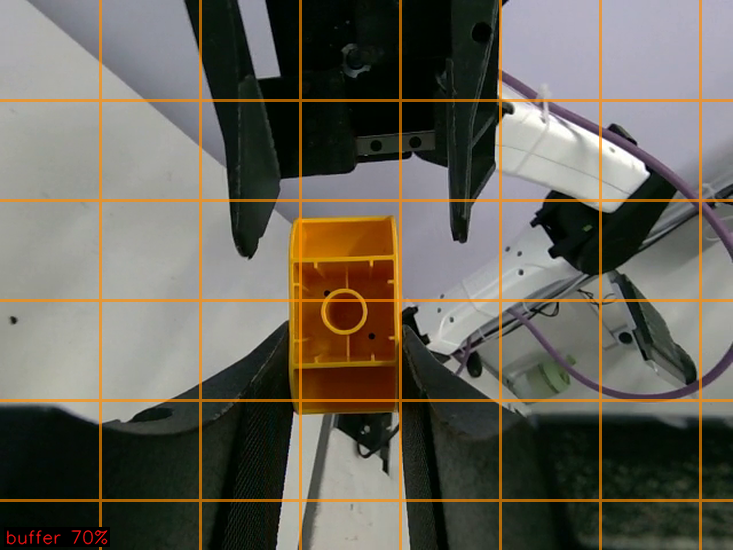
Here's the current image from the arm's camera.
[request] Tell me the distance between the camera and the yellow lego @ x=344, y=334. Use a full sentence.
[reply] The yellow lego @ x=344, y=334 has a depth from the camera of 13.1 cm.
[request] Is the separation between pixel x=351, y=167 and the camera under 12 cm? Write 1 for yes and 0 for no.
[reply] 0
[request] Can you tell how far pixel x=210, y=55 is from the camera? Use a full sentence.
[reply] From the viewpoint of this photo, pixel x=210, y=55 is 17.6 cm away.
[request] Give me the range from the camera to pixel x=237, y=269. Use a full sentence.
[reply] The estimated depth of pixel x=237, y=269 from the camera is 62.2 cm.
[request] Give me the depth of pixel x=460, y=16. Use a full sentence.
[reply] Seen from the camera, pixel x=460, y=16 lies at a depth of 16.6 cm.
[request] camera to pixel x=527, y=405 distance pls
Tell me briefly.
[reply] Pixel x=527, y=405 appears at a camera distance of 112.5 cm.
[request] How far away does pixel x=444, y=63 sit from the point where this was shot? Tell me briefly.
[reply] Pixel x=444, y=63 has a depth from the camera of 20.3 cm.
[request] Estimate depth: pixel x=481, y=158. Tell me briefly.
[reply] The range from the camera to pixel x=481, y=158 is 21.9 cm.
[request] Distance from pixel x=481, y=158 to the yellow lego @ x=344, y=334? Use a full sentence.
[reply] Going straight from the yellow lego @ x=344, y=334 to pixel x=481, y=158 covers 13.1 cm.
